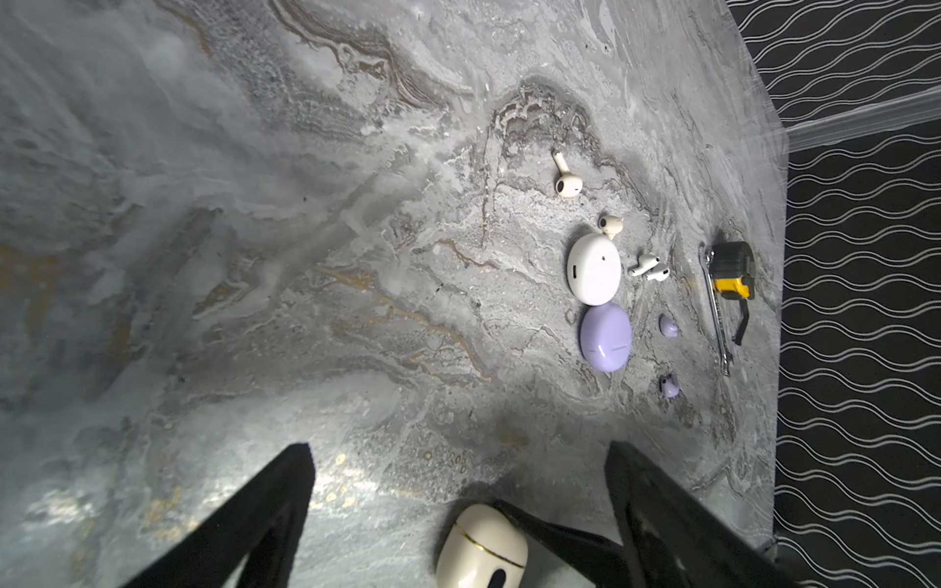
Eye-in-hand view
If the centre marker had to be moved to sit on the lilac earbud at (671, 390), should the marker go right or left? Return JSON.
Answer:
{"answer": "right"}
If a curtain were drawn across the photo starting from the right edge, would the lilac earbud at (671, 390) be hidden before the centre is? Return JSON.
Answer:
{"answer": "yes"}
